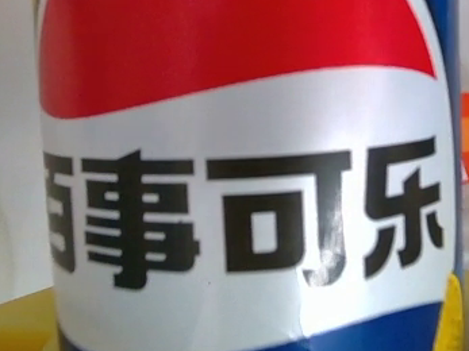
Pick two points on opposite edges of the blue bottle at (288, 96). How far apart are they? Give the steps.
Physical span ≈ 5.1 cm
Edges: (39, 101), (458, 93)
Span in pixels = √((458 − 39)² + (101 − 93)²) = 419 px
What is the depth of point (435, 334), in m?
0.060
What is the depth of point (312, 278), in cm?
5.3
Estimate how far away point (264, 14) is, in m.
0.053
